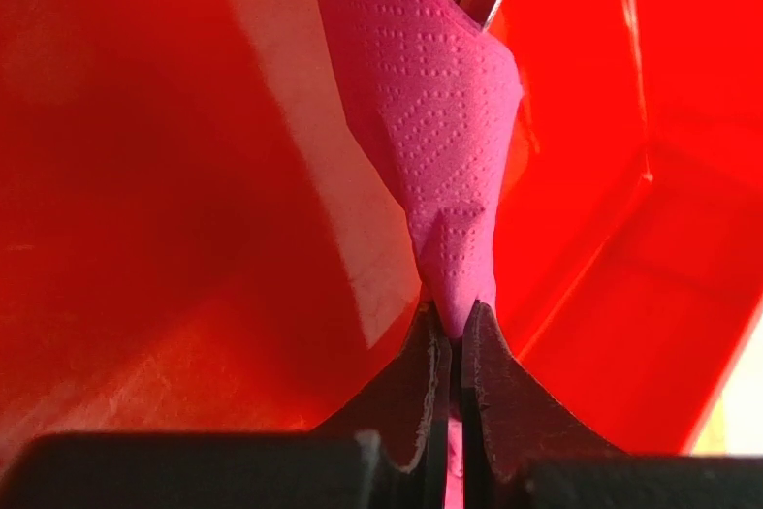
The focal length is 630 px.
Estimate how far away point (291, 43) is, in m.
0.153
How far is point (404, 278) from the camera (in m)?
0.206
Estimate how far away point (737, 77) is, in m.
0.269
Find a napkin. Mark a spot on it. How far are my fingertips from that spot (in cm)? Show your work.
Where the fingertips would meet: at (457, 319), depth ≈ 14.9 cm
Napkin: at (428, 80), depth ≈ 10.3 cm
Forward = object depth - fingertip depth = 10.3 - 14.9 = -4.6 cm
Right of the fingertips ≈ -0.5 cm
Down from the fingertips ≈ -4.5 cm
Straight-line distance = sqrt(forward^2 + right^2 + down^2) = sqrt((-4.6)^2 + (-0.5)^2 + (-4.5)^2) = 6.5 cm
